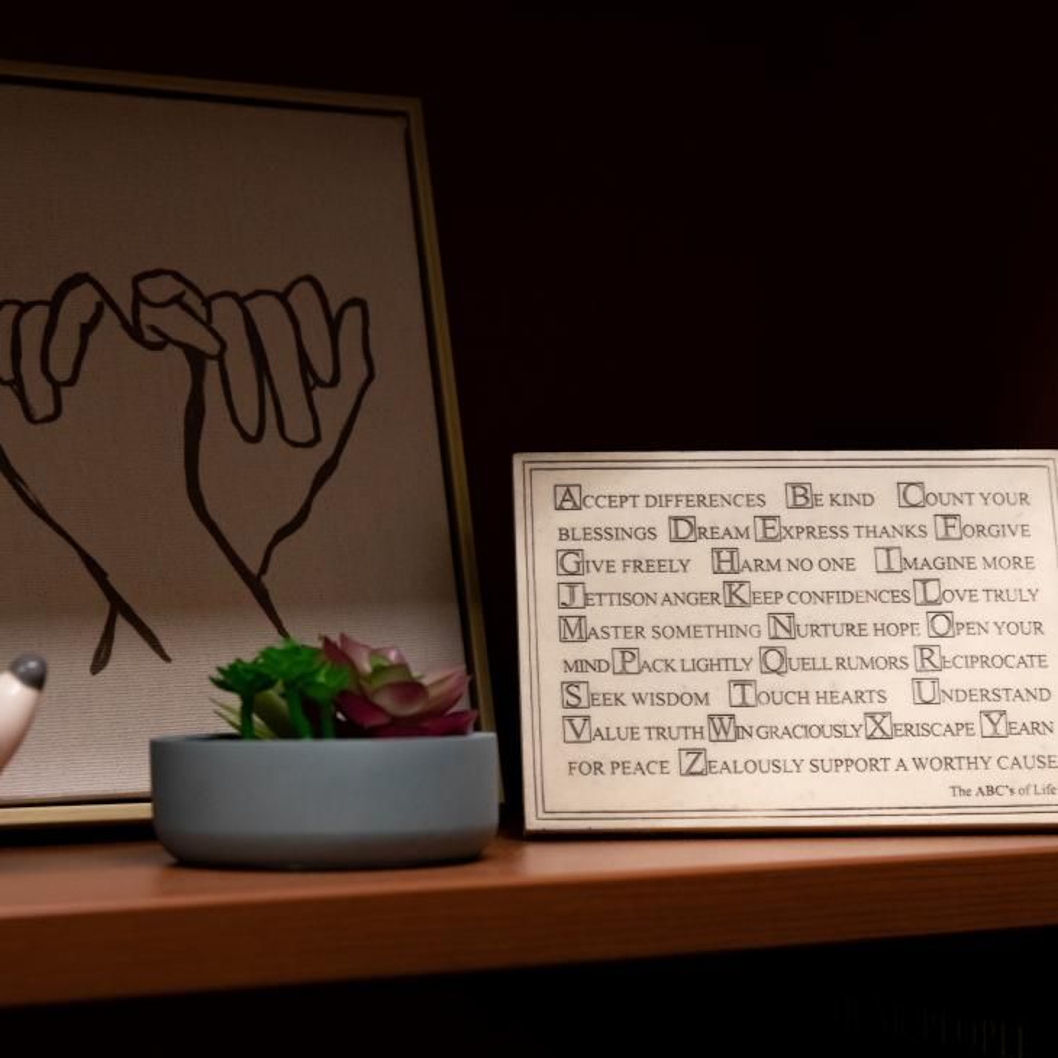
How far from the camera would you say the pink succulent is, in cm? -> 104.5 cm
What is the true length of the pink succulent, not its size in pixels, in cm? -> 7.1 cm
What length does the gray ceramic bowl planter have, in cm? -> 14.2 cm
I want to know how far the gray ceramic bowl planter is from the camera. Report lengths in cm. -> 101.1 cm
